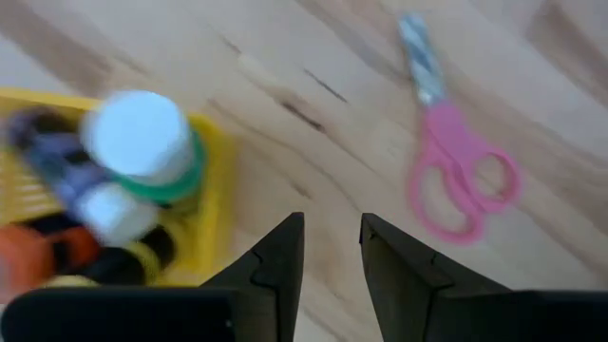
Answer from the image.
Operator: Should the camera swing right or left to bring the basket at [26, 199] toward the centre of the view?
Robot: left
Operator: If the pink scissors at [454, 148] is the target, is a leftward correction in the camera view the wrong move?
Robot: yes
